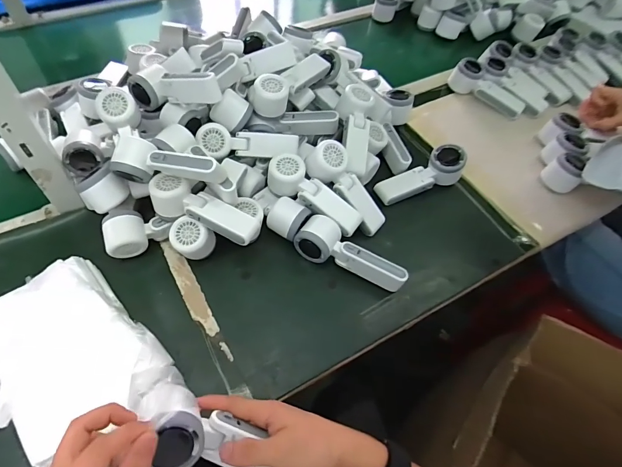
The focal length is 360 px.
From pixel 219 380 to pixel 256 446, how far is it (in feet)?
0.47

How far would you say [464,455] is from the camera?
615 mm

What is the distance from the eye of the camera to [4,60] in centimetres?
81.0

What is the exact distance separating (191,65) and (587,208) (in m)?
0.72

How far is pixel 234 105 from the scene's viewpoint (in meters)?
0.57

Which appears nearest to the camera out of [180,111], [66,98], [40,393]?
[40,393]

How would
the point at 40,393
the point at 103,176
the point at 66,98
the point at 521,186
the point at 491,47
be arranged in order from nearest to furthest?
the point at 40,393
the point at 103,176
the point at 66,98
the point at 521,186
the point at 491,47

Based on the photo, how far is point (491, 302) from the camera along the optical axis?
1130 millimetres

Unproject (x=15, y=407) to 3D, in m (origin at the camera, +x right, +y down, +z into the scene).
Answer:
(-0.321, 0.189, 0.360)

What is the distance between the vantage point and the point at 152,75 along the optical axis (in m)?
0.55

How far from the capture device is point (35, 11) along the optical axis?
34.51 inches

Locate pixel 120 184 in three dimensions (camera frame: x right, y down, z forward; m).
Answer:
(-0.277, -0.071, 0.498)

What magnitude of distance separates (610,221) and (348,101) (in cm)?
66.2

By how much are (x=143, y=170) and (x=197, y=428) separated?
0.34m

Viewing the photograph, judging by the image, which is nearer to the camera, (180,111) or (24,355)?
(24,355)

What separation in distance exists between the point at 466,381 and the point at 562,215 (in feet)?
1.26

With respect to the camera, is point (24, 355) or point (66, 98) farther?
point (66, 98)

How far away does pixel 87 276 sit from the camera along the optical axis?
18.22 inches

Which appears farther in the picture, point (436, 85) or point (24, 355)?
point (436, 85)

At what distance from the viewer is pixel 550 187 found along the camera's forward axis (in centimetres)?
70.6

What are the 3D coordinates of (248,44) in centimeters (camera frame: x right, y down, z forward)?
(-11.0, -32.4, 61.2)

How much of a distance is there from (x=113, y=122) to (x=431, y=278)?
21.27 inches

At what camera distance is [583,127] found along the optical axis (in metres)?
0.73
